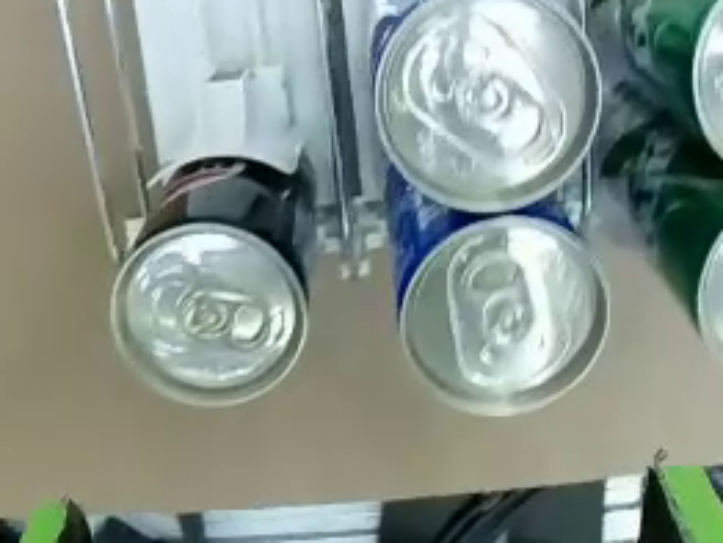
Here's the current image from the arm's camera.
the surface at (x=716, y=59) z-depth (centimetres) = 22.1
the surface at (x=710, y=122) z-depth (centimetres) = 22.6
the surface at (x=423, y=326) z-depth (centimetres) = 24.5
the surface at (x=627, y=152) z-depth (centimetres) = 31.7
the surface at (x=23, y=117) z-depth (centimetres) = 36.6
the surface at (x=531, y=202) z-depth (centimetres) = 23.3
